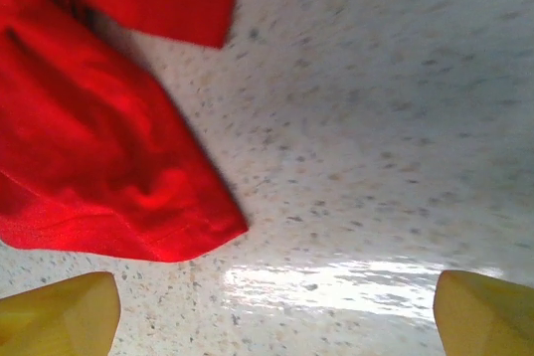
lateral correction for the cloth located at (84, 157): left
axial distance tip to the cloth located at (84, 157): 3 in
